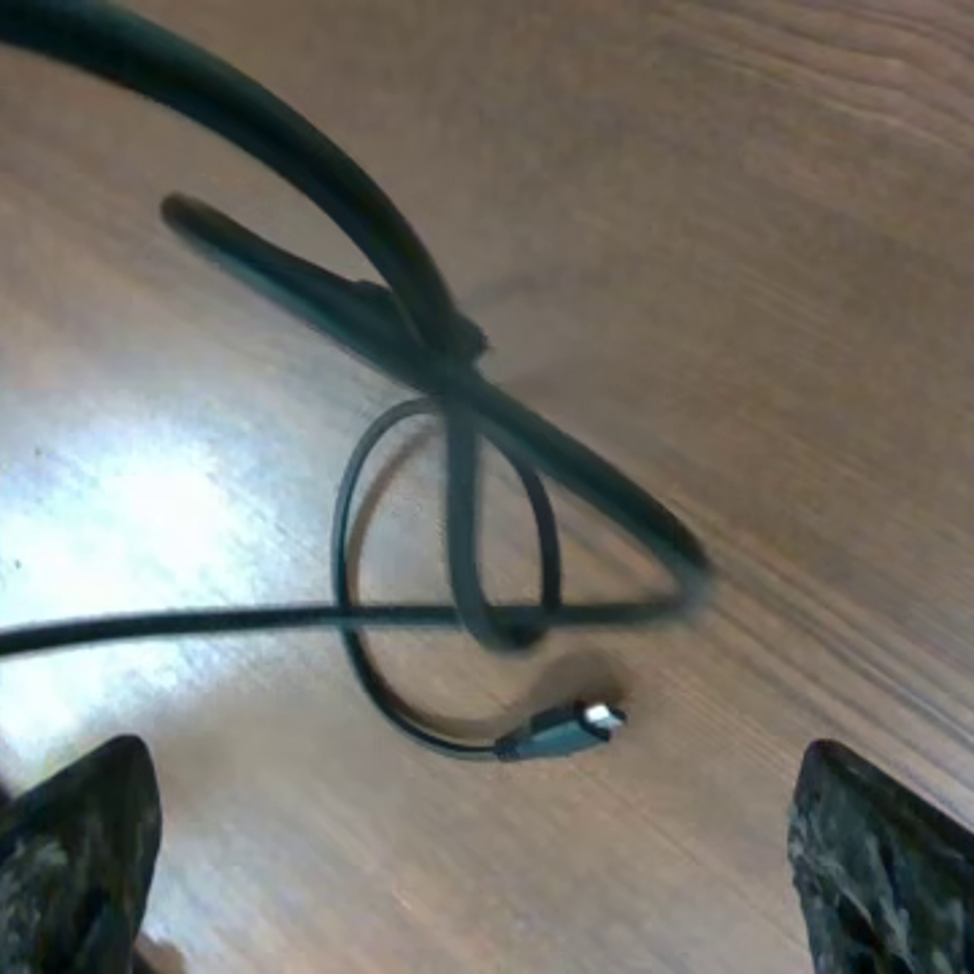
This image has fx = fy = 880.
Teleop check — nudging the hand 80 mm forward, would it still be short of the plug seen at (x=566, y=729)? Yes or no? Yes
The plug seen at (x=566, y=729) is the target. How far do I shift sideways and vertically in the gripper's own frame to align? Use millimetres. 33 mm right, then 142 mm down
